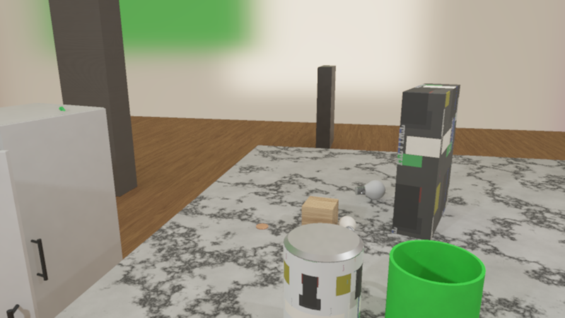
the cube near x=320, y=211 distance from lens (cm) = 61.5
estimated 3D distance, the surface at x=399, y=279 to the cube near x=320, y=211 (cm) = 24.4
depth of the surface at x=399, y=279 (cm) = 37.8
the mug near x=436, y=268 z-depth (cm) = 43.6
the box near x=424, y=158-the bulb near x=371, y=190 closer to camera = box
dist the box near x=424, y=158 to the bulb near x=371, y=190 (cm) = 18.9
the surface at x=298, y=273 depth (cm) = 35.7
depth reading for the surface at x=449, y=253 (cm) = 42.5
